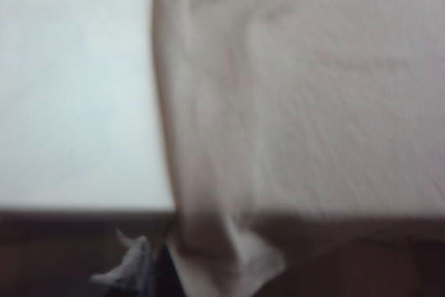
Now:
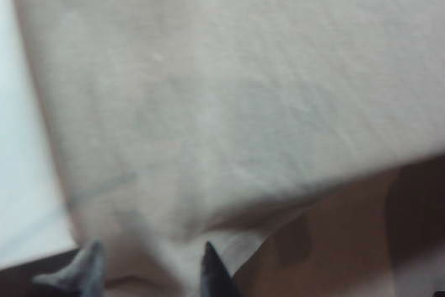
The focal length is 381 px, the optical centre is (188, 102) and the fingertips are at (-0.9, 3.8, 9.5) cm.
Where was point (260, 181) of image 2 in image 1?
[292, 200]
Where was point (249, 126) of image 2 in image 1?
[284, 159]
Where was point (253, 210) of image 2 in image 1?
[284, 225]
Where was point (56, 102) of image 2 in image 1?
[174, 112]
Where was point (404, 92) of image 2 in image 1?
[396, 164]
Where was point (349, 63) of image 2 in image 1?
[355, 134]
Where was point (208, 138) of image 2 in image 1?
[259, 159]
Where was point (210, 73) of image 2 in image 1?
[262, 117]
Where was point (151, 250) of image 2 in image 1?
[221, 222]
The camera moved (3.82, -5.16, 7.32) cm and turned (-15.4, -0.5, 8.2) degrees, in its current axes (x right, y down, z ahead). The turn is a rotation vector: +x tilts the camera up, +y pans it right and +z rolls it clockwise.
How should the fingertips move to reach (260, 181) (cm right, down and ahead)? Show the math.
Same point in image 1: (292, 200)
Lens distortion: small
Corrected for the turn = (292, 200) rotated by (15.4, 0.5, -8.2) degrees = (298, 80)
Disparity in y = 80 - 181 = -101 px
Pixels from centre = 80 - 102 = -22 px
Depth = (focal length · move down - pixels from centre · move ahead) / disparity = (381 · (-5.16) - (-22) · 7.32) / (-101) = (-1965.96 - (-161.04)) / (-101) = -1804.92 / (-101) = 17.9 cm
Right of the camera = (x - centre x) · depth / focal length = (260 - 188) · 17.9 / 381 = 3.4 cm
Down from the camera = (y - centre y) · depth / focal length = (181 - 102) · 17.9 / 381 = 3.7 cm
Offset = (right, down, depth) - fingertips = (3.4, 3.7, 17.9) - (-0.9, 3.8, 9.5) = (4.3, -0.1, 8.4) cm
If I closed now, would that point be between the fingertips? no
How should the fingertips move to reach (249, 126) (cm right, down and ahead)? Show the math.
Same point in image 1: (284, 159)
Lens distortion: small
Corrected for the turn = (284, 159) rotated by (15.4, 0.5, -8.2) degrees = (287, 42)
Disparity in y = 42 - 126 = -84 px
Pixels from centre = 42 - 102 = -60 px
Depth = (focal length · move down - pixels from centre · move ahead) / disparity = (381 · (-5.16) - (-60) · 7.32) / (-84) = (-1965.96 - (-439.2)) / (-84) = -1526.76 / (-84) = 18.2 cm
Right of the camera = (x - centre x) · depth / focal length = (249 - 188) · 18.2 / 381 = 2.9 cm
Down from the camera = (y - centre y) · depth / focal length = (126 - 102) · 18.2 / 381 = 1.1 cm
Offset = (right, down, depth) - fingertips = (2.9, 1.1, 18.2) - (-0.9, 3.8, 9.5) = (3.8, -2.7, 8.7) cm
If I closed now, would that point be between the fingertips? no
